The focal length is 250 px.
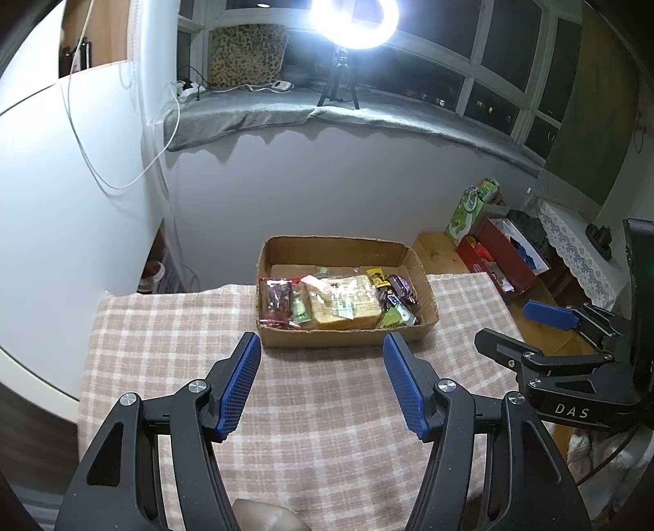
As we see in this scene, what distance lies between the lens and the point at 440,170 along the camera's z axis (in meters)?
0.77

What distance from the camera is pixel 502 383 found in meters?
0.33

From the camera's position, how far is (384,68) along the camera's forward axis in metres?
1.05

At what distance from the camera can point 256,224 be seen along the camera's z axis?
0.82 metres

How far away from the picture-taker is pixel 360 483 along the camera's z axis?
0.23 metres

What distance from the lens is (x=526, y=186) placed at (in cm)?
87.6

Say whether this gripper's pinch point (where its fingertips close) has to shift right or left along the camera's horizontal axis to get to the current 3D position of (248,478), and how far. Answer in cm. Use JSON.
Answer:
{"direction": "left", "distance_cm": 8.8}

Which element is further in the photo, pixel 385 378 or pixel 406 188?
pixel 406 188

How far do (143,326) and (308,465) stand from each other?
0.32m

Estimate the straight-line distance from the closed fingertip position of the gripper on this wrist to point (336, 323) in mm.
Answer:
220

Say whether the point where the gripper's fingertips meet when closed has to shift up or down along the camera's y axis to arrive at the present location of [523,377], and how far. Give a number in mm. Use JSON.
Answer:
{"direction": "down", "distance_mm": 21}

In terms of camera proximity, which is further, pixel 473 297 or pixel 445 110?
pixel 445 110

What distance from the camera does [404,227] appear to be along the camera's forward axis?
0.96 meters

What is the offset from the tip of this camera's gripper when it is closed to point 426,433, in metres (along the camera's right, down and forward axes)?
(0.034, 0.017, -0.067)

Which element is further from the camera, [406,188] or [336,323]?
[406,188]

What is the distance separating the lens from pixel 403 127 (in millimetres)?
636

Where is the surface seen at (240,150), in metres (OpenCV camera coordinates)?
(-0.227, -0.336, 0.614)

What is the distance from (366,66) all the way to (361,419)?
153.9cm

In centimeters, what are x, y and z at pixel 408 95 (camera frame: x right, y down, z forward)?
(52.2, -106.8, 119.2)

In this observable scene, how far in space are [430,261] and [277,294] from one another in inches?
30.01

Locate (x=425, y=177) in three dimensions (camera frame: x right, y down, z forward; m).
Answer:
(0.363, -0.331, 0.793)

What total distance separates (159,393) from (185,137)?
61.0cm

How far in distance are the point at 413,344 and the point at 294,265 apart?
0.24 meters

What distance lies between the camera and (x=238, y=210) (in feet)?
2.49

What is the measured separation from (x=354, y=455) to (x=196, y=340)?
27.2 cm

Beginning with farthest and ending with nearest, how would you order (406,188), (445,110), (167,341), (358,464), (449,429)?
(445,110), (406,188), (167,341), (358,464), (449,429)

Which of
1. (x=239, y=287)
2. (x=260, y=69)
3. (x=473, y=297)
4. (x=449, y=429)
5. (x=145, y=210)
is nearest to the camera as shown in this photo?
(x=449, y=429)
